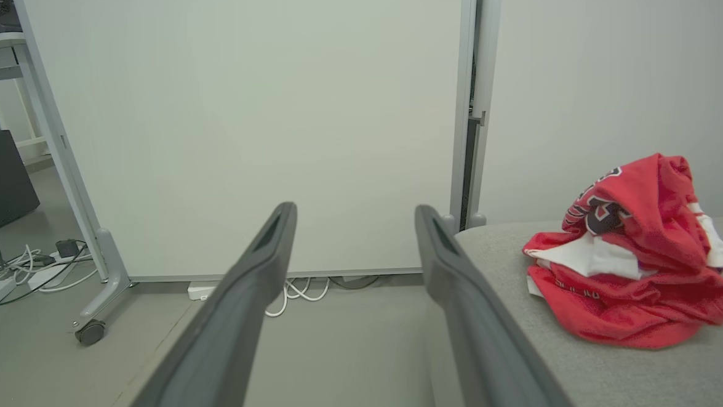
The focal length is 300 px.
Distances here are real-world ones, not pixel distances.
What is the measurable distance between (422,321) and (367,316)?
0.477 ft

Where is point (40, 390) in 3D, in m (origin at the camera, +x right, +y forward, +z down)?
(-0.731, 0.637, 0.428)

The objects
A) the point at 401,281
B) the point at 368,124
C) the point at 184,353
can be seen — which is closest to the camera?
the point at 184,353

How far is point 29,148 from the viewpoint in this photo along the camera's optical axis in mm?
2459

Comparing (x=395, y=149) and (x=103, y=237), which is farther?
(x=103, y=237)

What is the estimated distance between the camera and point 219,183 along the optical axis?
771 mm

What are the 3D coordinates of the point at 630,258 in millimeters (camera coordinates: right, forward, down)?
(236, 261, 49)

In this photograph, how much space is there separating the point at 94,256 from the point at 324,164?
89.1 cm

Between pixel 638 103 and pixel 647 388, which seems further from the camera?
pixel 638 103

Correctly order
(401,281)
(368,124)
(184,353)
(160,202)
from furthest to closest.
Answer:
(401,281) → (160,202) → (368,124) → (184,353)

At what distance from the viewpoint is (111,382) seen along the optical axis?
2.152 ft

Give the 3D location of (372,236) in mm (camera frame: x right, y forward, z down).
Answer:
(29, 829, 89)

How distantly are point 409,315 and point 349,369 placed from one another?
0.713ft

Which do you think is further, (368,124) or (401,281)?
(401,281)

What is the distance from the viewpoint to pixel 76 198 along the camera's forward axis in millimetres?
929

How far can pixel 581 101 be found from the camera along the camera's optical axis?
0.669 m

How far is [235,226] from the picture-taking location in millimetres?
822

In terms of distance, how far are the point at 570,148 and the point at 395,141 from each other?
1.375 feet

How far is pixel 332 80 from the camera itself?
0.668m

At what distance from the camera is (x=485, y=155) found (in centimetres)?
73.3

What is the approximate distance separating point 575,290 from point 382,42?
0.570 metres

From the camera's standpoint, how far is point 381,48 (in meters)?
0.640

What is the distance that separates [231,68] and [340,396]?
2.430 ft
